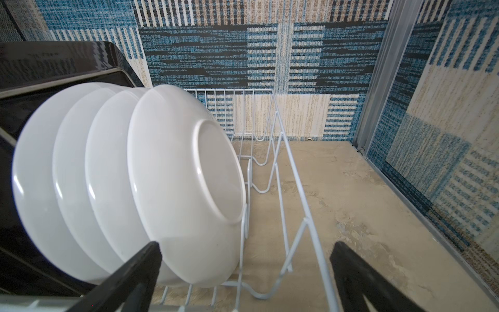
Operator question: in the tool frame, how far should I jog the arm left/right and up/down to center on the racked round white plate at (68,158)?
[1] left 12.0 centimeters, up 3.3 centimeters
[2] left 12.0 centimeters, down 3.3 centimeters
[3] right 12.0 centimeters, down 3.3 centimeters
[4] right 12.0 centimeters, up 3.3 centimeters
[1]
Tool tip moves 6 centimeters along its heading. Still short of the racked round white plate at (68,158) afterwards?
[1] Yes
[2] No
[2]
